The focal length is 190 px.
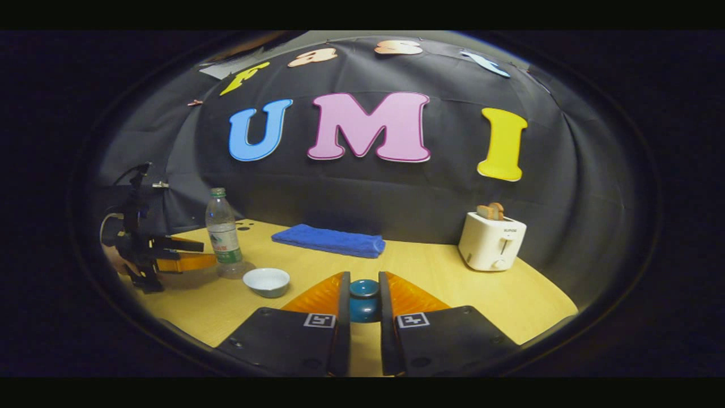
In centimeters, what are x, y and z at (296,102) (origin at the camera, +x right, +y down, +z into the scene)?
(-27.0, -48.1, 57.4)

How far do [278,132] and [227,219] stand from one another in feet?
1.578

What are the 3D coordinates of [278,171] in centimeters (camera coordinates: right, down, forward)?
(-32.8, -16.2, 63.1)

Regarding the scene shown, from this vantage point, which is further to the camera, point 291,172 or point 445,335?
point 291,172

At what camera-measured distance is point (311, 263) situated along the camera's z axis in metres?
0.429

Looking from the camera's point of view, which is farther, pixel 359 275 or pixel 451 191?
pixel 451 191

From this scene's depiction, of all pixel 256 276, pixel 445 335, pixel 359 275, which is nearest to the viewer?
pixel 445 335

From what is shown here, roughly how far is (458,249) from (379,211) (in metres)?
0.308

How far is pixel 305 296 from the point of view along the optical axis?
98 millimetres

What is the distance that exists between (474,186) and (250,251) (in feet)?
2.416

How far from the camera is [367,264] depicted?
0.443 meters

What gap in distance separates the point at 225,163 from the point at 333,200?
2.028ft

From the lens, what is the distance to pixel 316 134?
57.0 cm

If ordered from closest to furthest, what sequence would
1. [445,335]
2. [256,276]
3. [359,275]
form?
1. [445,335]
2. [256,276]
3. [359,275]

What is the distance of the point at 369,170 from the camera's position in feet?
1.849

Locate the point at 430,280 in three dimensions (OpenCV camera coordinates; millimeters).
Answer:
(146, 180, 350)

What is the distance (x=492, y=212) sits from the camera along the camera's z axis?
38.0 cm

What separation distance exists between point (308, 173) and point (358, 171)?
183mm

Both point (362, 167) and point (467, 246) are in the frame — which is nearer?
point (467, 246)

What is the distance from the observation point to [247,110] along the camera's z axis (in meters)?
0.595

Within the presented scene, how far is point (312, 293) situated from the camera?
0.102m

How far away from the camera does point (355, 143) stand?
54.6 cm

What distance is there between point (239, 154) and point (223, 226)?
54.9cm
